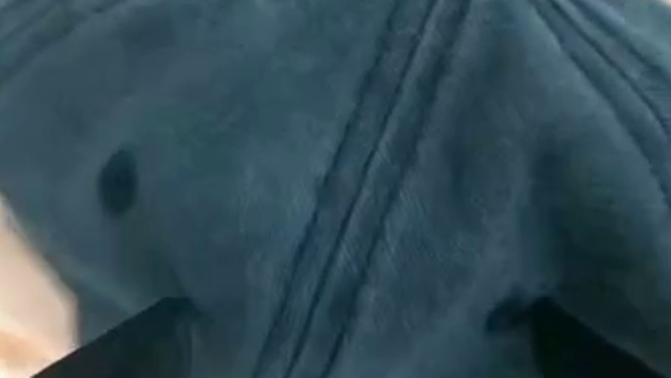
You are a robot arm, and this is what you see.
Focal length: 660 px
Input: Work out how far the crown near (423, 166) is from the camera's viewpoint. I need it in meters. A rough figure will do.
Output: 0.10
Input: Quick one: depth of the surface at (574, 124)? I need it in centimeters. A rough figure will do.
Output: 10
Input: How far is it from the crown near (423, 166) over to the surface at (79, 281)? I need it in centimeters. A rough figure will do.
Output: 7
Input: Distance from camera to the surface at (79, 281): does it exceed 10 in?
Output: No.
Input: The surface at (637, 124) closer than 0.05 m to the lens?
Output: No.
